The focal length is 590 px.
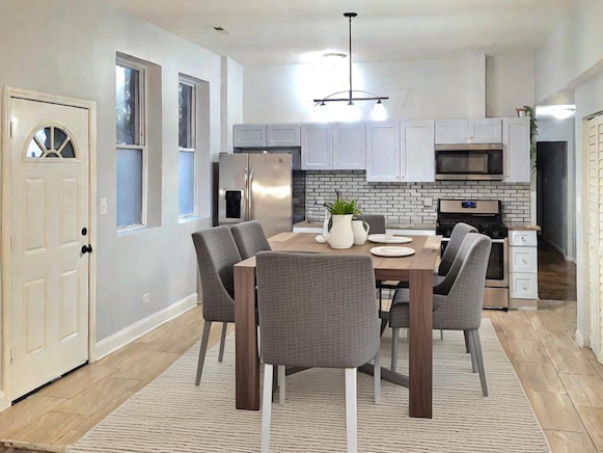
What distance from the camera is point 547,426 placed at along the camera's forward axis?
3.15m

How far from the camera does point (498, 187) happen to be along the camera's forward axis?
6534 mm

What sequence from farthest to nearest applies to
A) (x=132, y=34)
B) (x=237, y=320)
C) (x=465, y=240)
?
1. (x=132, y=34)
2. (x=465, y=240)
3. (x=237, y=320)

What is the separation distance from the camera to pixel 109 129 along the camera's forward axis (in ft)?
14.5

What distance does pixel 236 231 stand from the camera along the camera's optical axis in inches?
167

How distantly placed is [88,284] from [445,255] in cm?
267

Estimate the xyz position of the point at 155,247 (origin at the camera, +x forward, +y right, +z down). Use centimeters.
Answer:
(518, -130, 19)

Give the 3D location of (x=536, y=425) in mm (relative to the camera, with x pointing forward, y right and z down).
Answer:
(3134, 1247, 1057)

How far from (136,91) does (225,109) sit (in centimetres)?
157

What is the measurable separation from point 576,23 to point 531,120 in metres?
1.98

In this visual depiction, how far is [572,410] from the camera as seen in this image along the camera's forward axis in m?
3.36

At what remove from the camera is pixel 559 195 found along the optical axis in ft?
33.6

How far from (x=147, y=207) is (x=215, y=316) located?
2001 mm

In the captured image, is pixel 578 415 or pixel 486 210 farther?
pixel 486 210

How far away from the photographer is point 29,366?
3.57 meters

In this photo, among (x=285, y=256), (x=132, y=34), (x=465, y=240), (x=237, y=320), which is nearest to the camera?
(x=285, y=256)

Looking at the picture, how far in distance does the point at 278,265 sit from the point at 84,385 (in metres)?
1.84

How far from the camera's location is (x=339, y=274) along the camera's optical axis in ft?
8.91

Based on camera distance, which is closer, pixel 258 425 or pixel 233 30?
pixel 258 425

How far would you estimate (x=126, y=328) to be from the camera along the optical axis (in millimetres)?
4730

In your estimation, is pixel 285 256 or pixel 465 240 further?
pixel 465 240

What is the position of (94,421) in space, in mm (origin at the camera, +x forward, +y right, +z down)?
(3202, -1132, 1066)

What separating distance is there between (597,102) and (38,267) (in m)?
3.95
